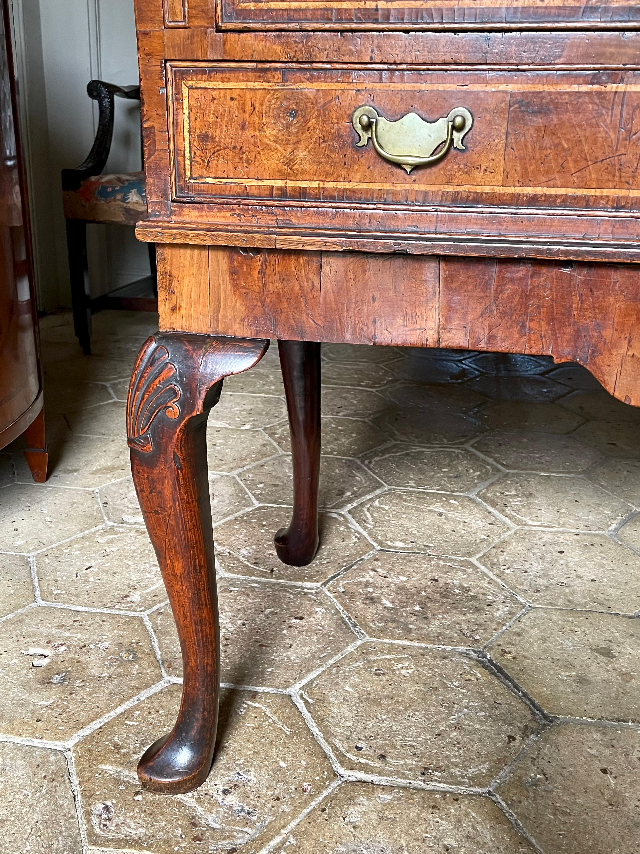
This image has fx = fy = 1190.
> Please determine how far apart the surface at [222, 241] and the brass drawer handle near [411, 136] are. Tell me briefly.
I get 17.3 cm.
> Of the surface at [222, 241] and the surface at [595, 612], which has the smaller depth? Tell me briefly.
It's the surface at [222, 241].
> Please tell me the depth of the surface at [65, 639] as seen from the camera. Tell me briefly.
Around 127.0 cm.
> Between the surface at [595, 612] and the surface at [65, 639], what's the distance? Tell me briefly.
roughly 58.4 cm
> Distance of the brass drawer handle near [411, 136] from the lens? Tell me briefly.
I'd say 93.8 cm.
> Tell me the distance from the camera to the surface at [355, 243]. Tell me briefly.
The camera is 94.9 cm from the surface at [355, 243].
